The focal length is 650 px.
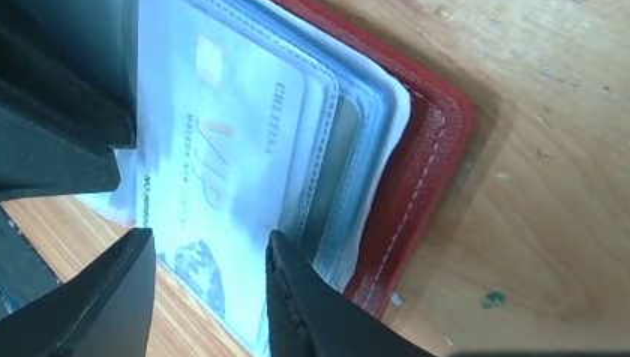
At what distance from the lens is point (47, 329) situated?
83 millimetres

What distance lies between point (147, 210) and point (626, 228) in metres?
0.127

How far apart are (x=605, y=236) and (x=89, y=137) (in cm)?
11.9

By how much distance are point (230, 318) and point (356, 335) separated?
0.328 feet

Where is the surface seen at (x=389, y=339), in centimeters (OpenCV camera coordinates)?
(0.9, 2.1, 8.5)

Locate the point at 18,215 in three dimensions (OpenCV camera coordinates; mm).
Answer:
(-145, 18, 300)

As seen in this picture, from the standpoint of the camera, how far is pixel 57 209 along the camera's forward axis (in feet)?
0.865

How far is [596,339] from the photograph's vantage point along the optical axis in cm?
11.9

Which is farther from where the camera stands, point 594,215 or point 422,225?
point 422,225

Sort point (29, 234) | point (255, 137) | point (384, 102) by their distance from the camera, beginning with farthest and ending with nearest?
point (29, 234)
point (255, 137)
point (384, 102)

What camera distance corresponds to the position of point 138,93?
0.554 ft

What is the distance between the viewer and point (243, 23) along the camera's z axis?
136 millimetres

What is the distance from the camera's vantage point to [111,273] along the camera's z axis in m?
0.108

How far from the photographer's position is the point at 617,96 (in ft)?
0.336

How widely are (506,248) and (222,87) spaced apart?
0.069 metres

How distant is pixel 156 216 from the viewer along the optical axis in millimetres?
187

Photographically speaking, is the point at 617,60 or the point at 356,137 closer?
the point at 617,60

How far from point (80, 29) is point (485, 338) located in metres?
0.130

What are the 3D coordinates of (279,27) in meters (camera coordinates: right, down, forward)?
(-0.008, -0.031, 0.134)

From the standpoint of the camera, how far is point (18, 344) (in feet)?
0.252

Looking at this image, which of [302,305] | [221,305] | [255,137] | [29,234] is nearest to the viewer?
[302,305]

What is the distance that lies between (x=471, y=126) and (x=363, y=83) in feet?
0.069

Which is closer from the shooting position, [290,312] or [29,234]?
[290,312]
